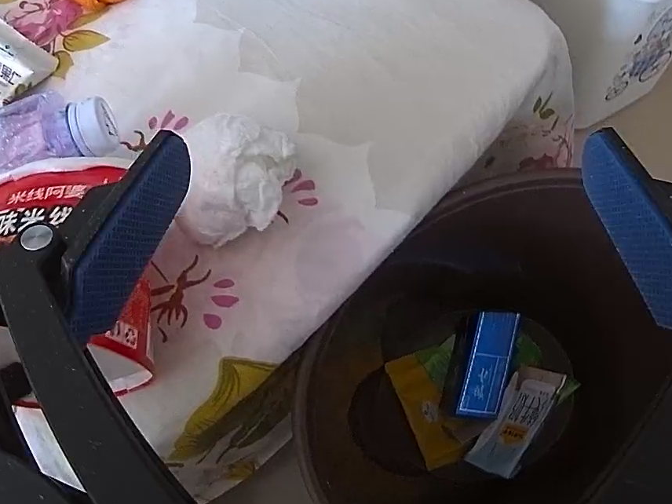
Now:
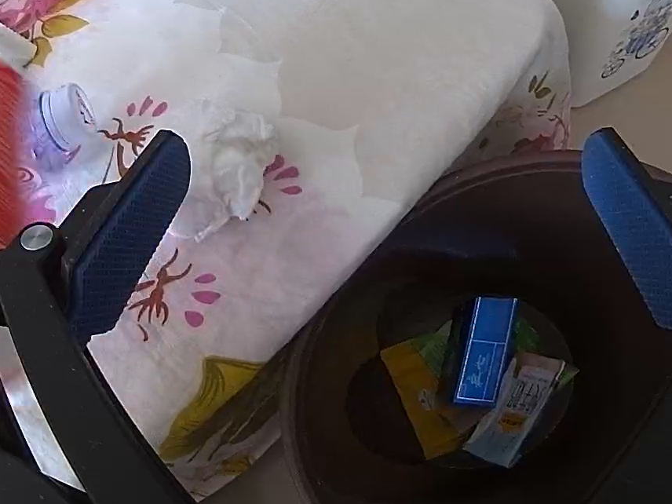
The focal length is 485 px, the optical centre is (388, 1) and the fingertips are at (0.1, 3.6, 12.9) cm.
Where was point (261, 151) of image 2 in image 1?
[282, 168]
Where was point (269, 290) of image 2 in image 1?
[286, 296]
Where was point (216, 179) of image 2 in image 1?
[237, 191]
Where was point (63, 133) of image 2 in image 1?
[88, 143]
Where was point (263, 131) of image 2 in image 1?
[285, 149]
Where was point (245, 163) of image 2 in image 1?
[265, 178]
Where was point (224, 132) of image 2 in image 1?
[247, 148]
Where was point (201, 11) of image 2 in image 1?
[221, 31]
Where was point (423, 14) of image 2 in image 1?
[434, 38]
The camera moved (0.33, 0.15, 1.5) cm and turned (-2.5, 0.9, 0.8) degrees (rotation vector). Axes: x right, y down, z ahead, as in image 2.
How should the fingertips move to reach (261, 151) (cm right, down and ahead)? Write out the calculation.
Match in image 1: (282, 168)
Lens distortion: small
Corrected for the turn = (282, 168) rotated by (2.5, -0.9, -0.8) degrees = (278, 147)
Parallax in x = 278 - 261 = 17 px
Pixels from centre = 278 - 388 = -110 px
Depth = (focal length * move right - pixels from centre * move ahead) / parallax = (485 * 0.33 - (-110) * 1.5) / 17 = (160.05 - (-165)) / 17 = 325.05 / 17 = 19.1 cm
Right of the camera ~ -5.3 cm
Down from the camera ~ 6.3 cm
Offset = (right, down, depth) - fingertips = (-5.3, 6.3, 19.1) - (0.1, 3.6, 12.9) = (-5.4, 2.7, 6.2) cm
Between the fingers? no
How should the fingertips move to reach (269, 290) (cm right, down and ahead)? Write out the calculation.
Match in image 1: (286, 296)
Lens distortion: too large to triangulate
Depth ~ 17.6 cm
Right of the camera ~ -5.1 cm
Down from the camera ~ 12.4 cm
Offset = (right, down, depth) - fingertips = (-5.1, 12.4, 17.6) - (0.1, 3.6, 12.9) = (-5.2, 8.8, 4.7) cm
Between the fingers? no
